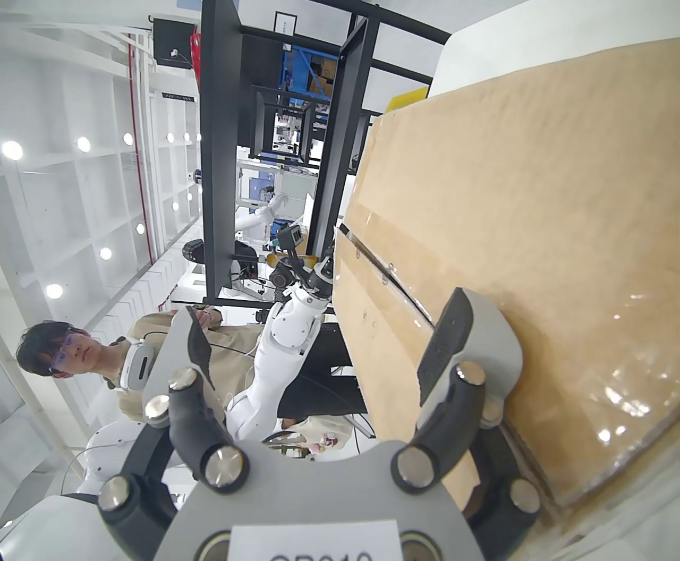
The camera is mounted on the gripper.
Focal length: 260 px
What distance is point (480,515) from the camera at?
6cm.
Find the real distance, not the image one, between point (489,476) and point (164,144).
612cm.
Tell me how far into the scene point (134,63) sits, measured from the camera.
393cm.
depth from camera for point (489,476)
7cm.
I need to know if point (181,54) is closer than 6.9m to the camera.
Yep.
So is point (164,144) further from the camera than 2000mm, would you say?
Yep.
